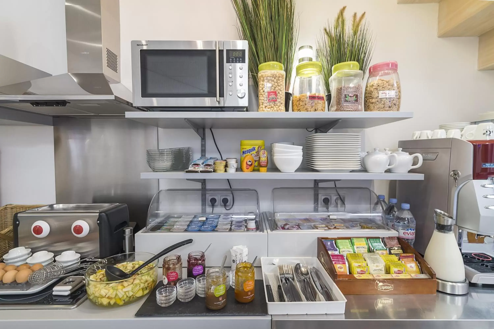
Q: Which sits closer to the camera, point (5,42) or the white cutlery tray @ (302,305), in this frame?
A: The white cutlery tray @ (302,305)
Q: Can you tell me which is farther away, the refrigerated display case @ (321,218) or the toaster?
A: The refrigerated display case
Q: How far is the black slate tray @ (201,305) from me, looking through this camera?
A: 0.798 m
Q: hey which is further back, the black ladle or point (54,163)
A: Point (54,163)
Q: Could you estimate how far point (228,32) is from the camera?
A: 1.229 m
